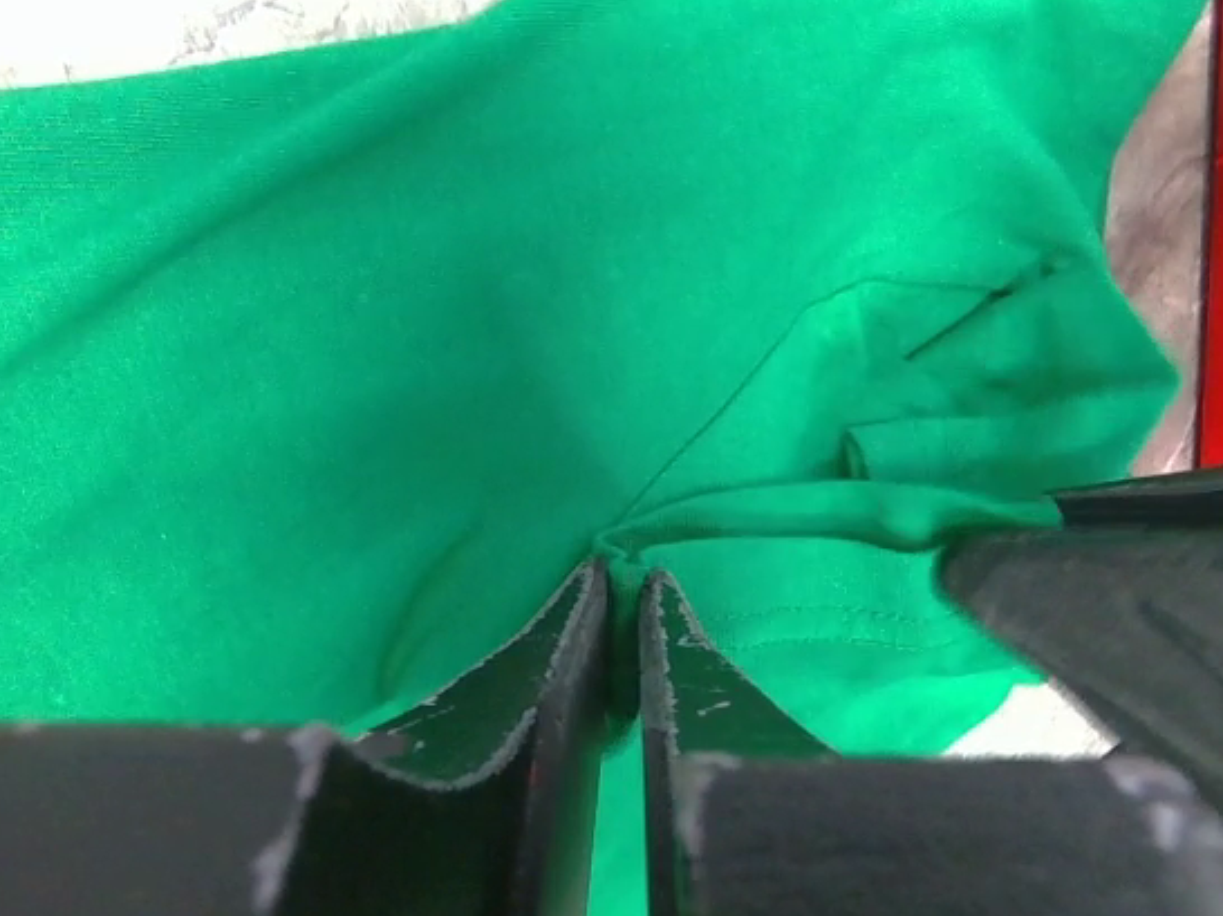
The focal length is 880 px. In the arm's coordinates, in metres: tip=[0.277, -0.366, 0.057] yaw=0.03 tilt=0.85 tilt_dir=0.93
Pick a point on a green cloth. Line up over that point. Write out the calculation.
Green cloth: at (691, 263)
Going straight down, the gripper lands at: (553, 546)
Error right in the image ~ 0.028 m
Error up in the image ~ 0.053 m
Image right, in the arm's axes = (cos(yaw), sin(yaw)) = (cos(0.03), sin(0.03)) = (1.000, 0.030)
Image up, in the arm's axes = (-sin(yaw), cos(yaw)) = (-0.030, 1.000)
Move = error right * image right + error up * image up = 0.028 * (1.000, 0.030) + 0.053 * (-0.030, 1.000) = (0.026, 0.054) m
Target = tip + move = (0.277, -0.366) + (0.026, 0.054) = (0.303, -0.312) m
Distance to move = sqrt(0.026**2 + 0.054**2) = 0.060 m
Lined up before the move (within 0.02 m)? 0.060 >= 0.02, so no
